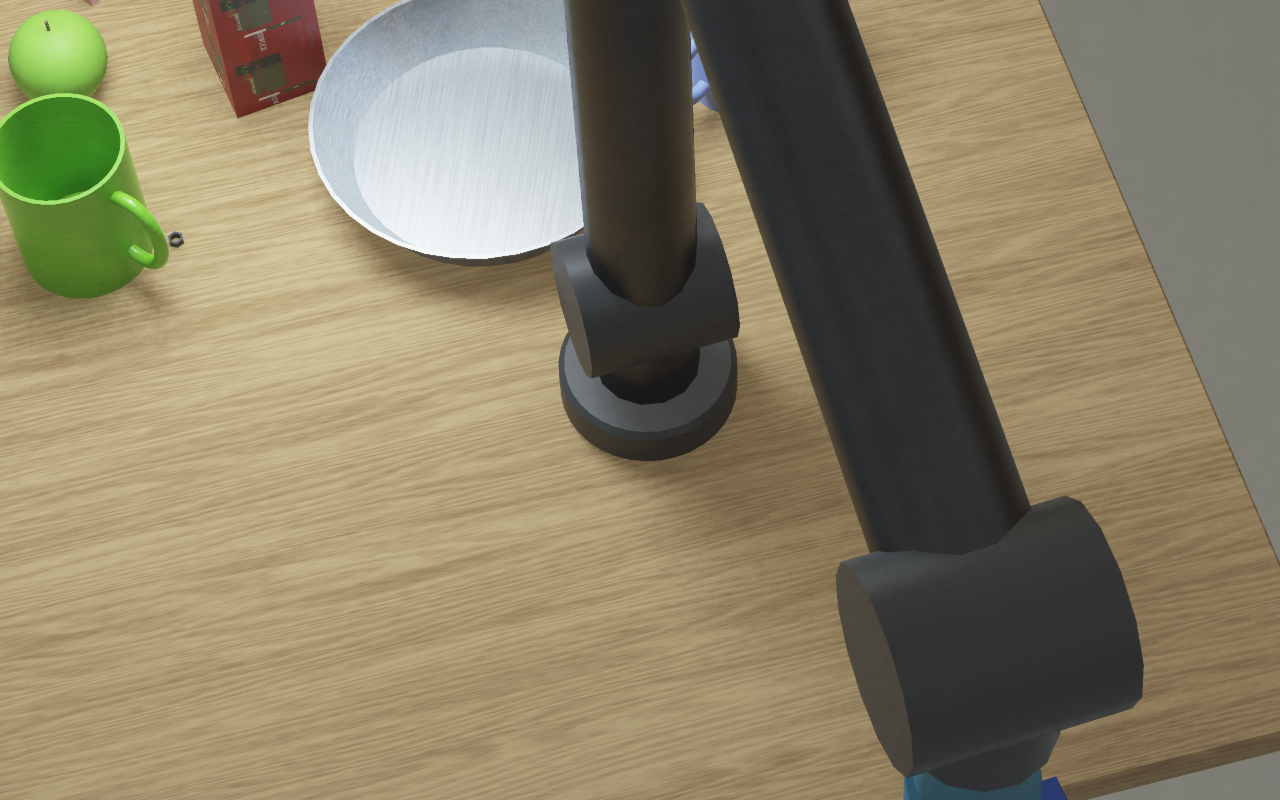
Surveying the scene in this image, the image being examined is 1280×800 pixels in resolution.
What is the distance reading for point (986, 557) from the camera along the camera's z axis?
1.11 meters

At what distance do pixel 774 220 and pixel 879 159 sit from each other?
5.0 cm

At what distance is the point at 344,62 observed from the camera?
199.2 cm

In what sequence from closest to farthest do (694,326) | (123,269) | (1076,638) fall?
(1076,638)
(694,326)
(123,269)

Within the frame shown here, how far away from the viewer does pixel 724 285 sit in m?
1.75

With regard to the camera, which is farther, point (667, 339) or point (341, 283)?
point (341, 283)

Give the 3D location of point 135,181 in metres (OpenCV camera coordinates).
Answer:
(-0.341, -0.148, 1.901)

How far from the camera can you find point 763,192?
117.8 centimetres

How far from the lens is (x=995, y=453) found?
113.8cm

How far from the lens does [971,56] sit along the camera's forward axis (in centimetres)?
202.8

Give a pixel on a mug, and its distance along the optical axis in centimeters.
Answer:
(85, 225), 187.1 centimeters

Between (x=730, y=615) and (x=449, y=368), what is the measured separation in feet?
0.87

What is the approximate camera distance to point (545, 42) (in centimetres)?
202.8

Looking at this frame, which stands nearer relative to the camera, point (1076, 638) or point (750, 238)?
point (1076, 638)

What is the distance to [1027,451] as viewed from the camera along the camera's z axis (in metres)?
1.86

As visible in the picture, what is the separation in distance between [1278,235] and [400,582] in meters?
1.54

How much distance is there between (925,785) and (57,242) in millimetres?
880

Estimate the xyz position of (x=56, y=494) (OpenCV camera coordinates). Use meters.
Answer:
(-0.385, 0.062, 1.859)
